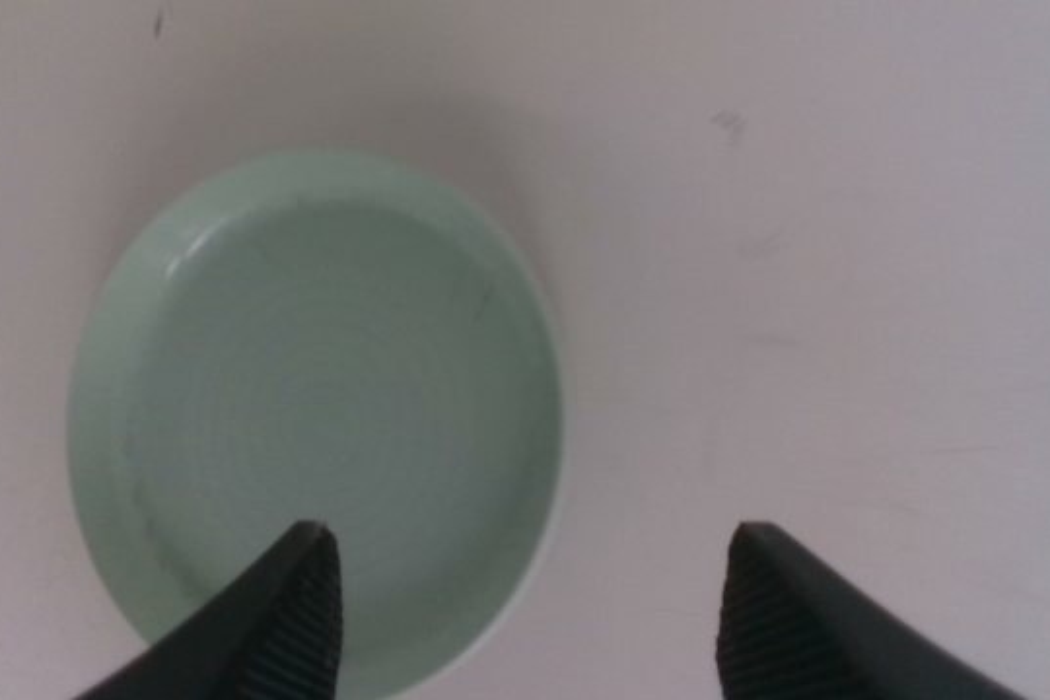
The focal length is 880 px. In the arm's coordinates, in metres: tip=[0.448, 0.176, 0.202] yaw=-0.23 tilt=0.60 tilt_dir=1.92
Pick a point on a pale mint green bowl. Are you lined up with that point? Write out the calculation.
Pale mint green bowl: at (319, 407)
Where the gripper would land if lowered straight down: (697, 522)
Error right in the picture ~ -0.131 m
Error up in the picture ~ 0.038 m
Picture right, in the arm's axes = (cos(yaw), sin(yaw)) = (cos(-0.23), sin(-0.23)) = (0.974, -0.228)
Picture up, in the arm's axes = (-sin(yaw), cos(yaw)) = (0.228, 0.974)
Move = error right * picture right + error up * picture up = -0.131 * (0.974, -0.228) + 0.038 * (0.228, 0.974) = (-0.119, 0.067) m
New position = tip + move = (0.448, 0.176) + (-0.119, 0.067) = (0.329, 0.243) m
Distance to move = sqrt((-0.119)**2 + 0.067**2) = 0.137 m
Lined up (within 0.02 m)? 0.137 >= 0.02, so no
